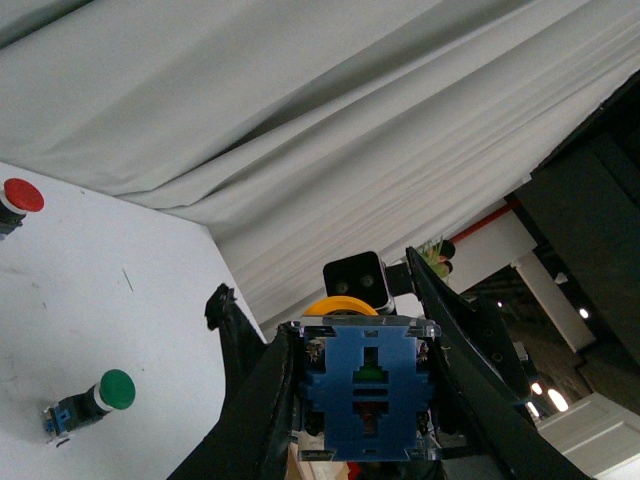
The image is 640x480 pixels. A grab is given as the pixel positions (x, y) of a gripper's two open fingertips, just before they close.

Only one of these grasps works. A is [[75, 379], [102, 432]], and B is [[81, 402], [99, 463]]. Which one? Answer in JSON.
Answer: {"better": "A", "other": "finger_hits_object"}

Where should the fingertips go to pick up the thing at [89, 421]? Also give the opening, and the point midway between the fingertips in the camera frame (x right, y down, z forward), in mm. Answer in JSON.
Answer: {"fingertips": [[80, 374], [110, 430]], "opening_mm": 59, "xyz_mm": [-208, 145, 364]}

